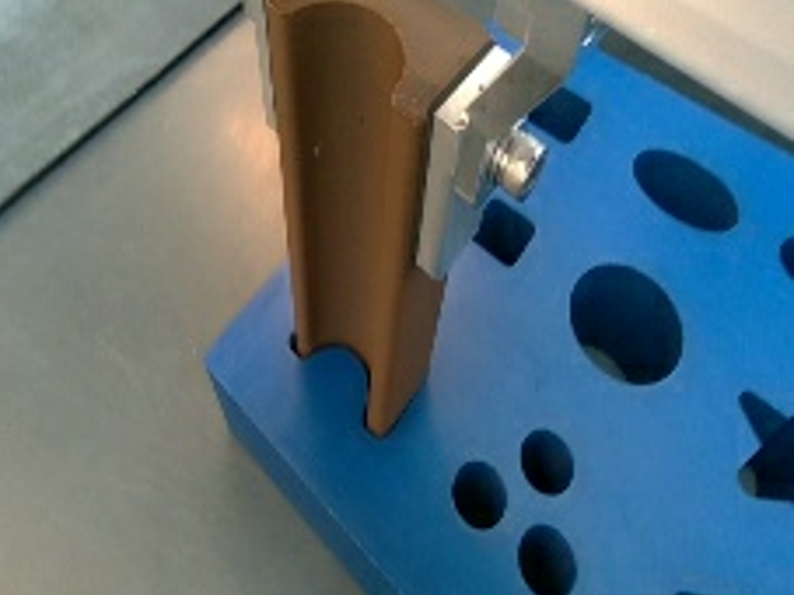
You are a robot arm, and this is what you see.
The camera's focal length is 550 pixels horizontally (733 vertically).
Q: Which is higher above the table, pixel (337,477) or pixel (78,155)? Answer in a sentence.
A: It's pixel (337,477).
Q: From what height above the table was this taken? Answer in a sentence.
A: The camera is at 0.234 m.
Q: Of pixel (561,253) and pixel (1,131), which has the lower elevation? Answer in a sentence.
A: Pixel (1,131) is lower.
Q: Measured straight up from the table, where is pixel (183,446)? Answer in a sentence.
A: Its height is 0.000 m.
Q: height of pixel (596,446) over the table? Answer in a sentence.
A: It's 0.049 m up.
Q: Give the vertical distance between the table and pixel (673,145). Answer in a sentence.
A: It's 0.048 m up.
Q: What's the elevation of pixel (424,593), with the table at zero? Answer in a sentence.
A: Its height is 0.049 m.
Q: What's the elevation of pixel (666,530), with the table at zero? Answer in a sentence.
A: It's 0.049 m up.
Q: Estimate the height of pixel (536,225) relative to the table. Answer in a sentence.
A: It's 0.048 m up.
